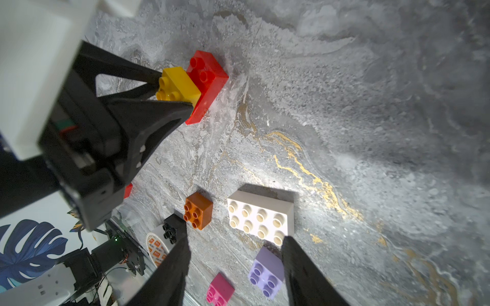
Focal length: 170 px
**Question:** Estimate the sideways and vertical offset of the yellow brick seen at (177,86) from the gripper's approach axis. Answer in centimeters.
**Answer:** left by 5.5cm, then up by 6.6cm

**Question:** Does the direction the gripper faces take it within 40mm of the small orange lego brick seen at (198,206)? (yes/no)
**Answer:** no

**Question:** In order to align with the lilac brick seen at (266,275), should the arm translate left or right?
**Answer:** right

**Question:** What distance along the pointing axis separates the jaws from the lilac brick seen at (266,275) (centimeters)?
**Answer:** 4.0cm

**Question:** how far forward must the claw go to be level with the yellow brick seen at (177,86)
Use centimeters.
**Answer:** 9.9cm

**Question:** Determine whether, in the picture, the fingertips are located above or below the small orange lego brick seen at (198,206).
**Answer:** below

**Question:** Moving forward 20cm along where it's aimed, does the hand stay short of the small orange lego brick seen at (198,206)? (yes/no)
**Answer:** no

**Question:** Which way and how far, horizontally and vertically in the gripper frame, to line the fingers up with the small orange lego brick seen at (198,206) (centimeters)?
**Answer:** left by 5.1cm, then down by 6.7cm

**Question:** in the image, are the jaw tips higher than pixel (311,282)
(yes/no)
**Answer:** yes

